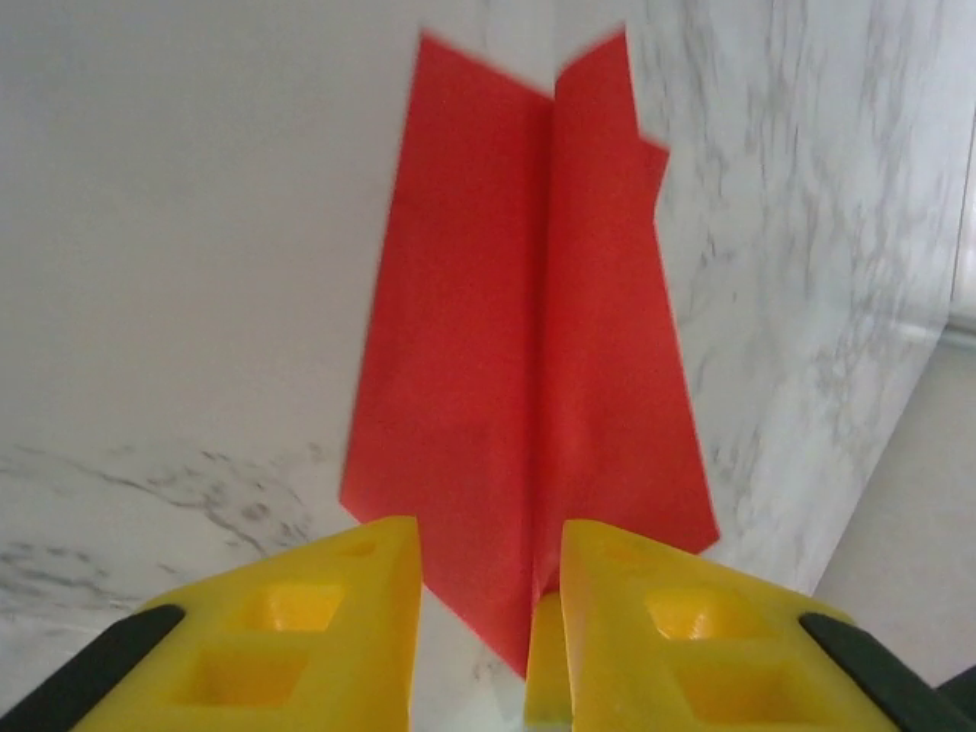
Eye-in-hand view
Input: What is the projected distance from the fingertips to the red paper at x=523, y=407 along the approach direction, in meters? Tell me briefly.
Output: 0.075m.
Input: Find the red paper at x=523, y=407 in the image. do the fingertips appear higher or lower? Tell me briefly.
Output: The fingertips are lower in the image.
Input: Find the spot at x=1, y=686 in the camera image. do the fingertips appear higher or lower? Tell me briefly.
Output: In the camera image, the fingertips appear higher than the spot at x=1, y=686.
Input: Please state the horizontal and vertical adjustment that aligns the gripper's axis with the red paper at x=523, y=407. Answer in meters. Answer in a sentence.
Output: You'd move 0.009m to the right and 0.023m down.
